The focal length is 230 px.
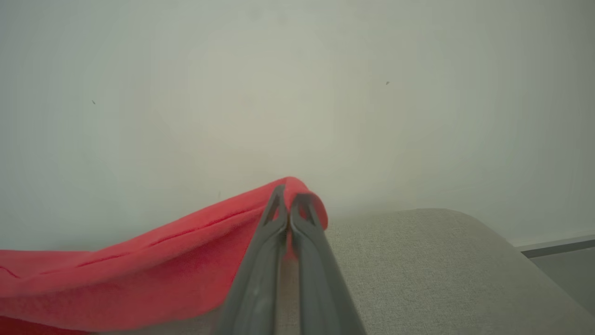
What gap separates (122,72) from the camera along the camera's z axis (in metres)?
0.424

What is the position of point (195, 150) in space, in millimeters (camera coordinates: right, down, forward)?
(-222, -74, 492)

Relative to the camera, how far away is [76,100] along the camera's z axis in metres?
0.444

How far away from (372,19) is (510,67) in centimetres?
29.6

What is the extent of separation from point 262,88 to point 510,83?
0.496 m

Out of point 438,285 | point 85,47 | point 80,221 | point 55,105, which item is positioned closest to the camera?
point 438,285

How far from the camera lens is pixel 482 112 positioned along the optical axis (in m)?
0.467

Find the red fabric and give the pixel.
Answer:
[140, 269]

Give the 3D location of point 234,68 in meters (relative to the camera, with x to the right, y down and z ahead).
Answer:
(-0.121, -0.217, 0.425)

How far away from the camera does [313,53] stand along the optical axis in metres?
0.417

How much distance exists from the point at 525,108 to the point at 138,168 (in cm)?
85.2

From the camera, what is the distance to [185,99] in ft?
1.468

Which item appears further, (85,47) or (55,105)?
(55,105)

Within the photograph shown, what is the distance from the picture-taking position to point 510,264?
0.290 metres

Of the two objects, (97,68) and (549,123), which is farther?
(549,123)

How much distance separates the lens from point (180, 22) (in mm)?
388

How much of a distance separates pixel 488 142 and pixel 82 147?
2.944 feet

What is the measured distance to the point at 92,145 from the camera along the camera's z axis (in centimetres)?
48.4
